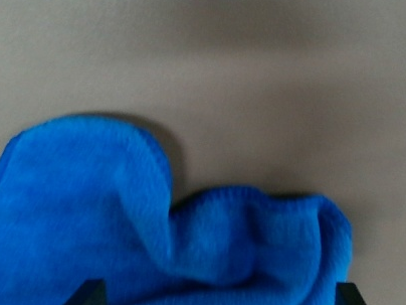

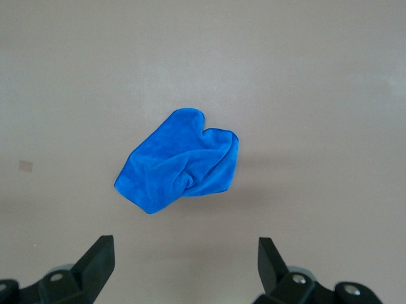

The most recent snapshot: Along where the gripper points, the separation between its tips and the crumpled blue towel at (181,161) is 38.1 centimetres.
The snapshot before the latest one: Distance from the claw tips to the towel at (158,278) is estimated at 4.2 centimetres.
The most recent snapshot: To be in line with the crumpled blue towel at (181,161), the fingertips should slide 3.7 centimetres to the left.
